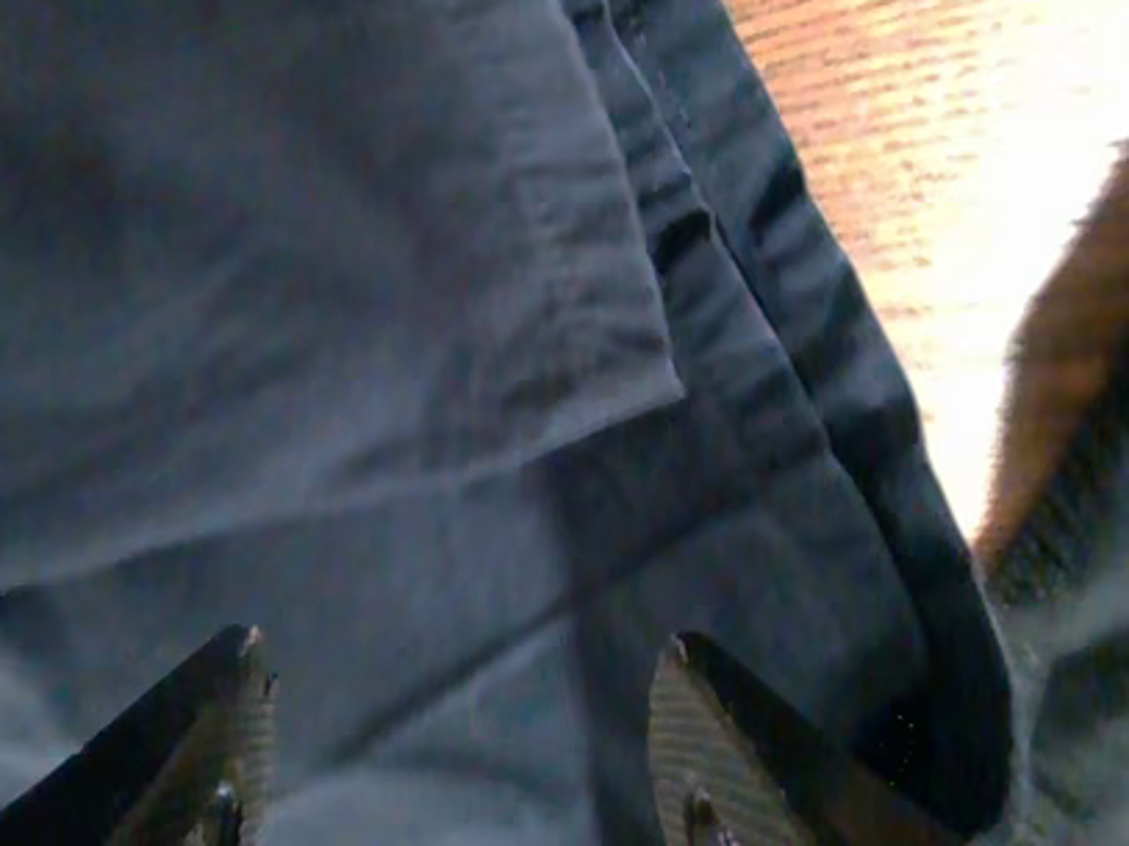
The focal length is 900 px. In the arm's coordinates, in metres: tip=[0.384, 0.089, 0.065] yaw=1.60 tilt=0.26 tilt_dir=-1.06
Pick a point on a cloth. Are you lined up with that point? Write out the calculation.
Cloth: pixel (489, 142)
Spot straight below the gripper: (551, 366)
Offset right in the image ~ -0.012 m
Offset up in the image ~ 0.035 m
Image right, in the arm's axes = (cos(yaw), sin(yaw)) = (cos(1.60), sin(1.60)) = (-0.029, 1.000)
Image up, in the arm's axes = (-sin(yaw), cos(yaw)) = (-1.000, -0.029)
Move = offset right * image right + offset up * image up = -0.012 * (-0.029, 1.000) + 0.035 * (-1.000, -0.029) = (-0.035, -0.013) m
Goal = tip + move = (0.384, 0.089) + (-0.035, -0.013) = (0.349, 0.076) m
Length of the move = sqrt((-0.035)**2 + (-0.013)**2) = 0.037 m
Lined up (within 0.02 m)? 0.037 >= 0.02, so no
